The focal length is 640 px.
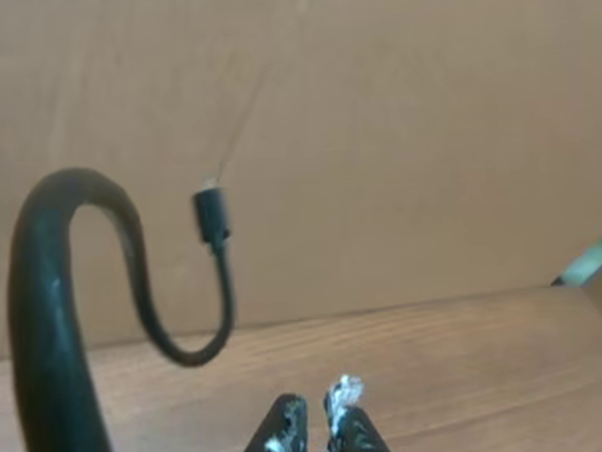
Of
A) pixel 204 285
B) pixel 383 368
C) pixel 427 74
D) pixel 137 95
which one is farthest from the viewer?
pixel 383 368

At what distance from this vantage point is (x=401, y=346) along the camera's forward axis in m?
0.830

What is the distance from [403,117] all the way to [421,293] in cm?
35.3

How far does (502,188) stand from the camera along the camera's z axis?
742 mm

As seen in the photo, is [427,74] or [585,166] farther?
[585,166]

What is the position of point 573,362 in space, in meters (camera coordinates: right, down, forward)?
(0.403, 0.201, 0.935)

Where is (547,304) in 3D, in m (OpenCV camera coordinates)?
(0.394, 0.125, 1.009)

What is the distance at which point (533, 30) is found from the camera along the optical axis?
548 millimetres

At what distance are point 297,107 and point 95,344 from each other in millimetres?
332

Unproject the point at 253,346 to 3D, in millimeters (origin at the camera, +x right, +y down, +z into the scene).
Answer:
(-53, 137, 743)

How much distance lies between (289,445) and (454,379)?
0.794 m

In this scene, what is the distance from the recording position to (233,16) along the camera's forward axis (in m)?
0.433

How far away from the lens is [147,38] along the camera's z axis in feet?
1.383

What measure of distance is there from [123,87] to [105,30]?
0.158 feet

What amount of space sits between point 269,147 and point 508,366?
1.734 feet

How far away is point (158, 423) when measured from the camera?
64.0 cm

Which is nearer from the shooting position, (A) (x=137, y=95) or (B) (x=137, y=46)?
(B) (x=137, y=46)

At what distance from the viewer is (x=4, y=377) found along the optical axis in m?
0.613

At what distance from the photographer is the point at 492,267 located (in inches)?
35.25

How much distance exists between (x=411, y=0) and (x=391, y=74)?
0.069 meters

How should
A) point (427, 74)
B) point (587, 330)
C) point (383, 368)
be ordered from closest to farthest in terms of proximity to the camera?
1. point (427, 74)
2. point (383, 368)
3. point (587, 330)

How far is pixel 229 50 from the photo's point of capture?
452mm

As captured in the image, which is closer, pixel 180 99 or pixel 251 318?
pixel 180 99
